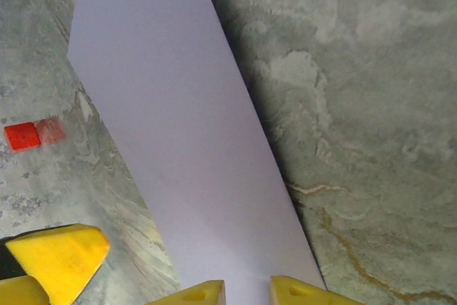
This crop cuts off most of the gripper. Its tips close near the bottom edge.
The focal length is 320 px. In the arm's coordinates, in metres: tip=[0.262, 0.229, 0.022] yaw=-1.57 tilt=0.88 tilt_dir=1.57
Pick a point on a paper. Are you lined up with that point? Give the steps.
Paper: at (151, 59)
Spot straight below the gripper: (265, 281)
Gap right in the picture ≈ -0.052 m
Gap up in the picture ≈ 0.063 m
Picture right, in the arm's axes = (cos(yaw), sin(yaw)) = (cos(-1.57), sin(-1.57)) = (0.001, -1.000)
Picture up, in the arm's axes = (-sin(yaw), cos(yaw)) = (1.000, 0.001)
Move = gap right × picture right + gap up × picture up = -0.052 × (0.001, -1.000) + 0.063 × (1.000, 0.001) = (0.063, 0.052) m
Goal = tip + move = (0.262, 0.229) + (0.063, 0.052) = (0.325, 0.281) m
Distance to move = √(0.063² + 0.052²) = 0.082 m
Lined up (within 0.02 m)? 0.082 ≥ 0.02, so no
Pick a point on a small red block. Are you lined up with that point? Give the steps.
Small red block: at (22, 138)
Spot straight below the gripper: (265, 281)
Gap right in the picture ≈ -0.400 m
Gap up in the picture ≈ -0.045 m, ignoring height (the point only appears above the landing spot because of the viewpoint)
Picture right, in the arm's axes = (cos(yaw), sin(yaw)) = (cos(-1.57), sin(-1.57)) = (0.001, -1.000)
Picture up, in the arm's axes = (-sin(yaw), cos(yaw)) = (1.000, 0.001)
Move = gap right × picture right + gap up × picture up = -0.400 × (0.001, -1.000) + (-0.045) × (1.000, 0.001) = (-0.045, 0.400) m
Goal = tip + move = (0.262, 0.229) + (-0.045, 0.400) = (0.217, 0.629) m
Distance to move = √((-0.045)² + 0.400²) = 0.403 m
Lined up (within 0.02 m)? 0.403 ≥ 0.02, so no
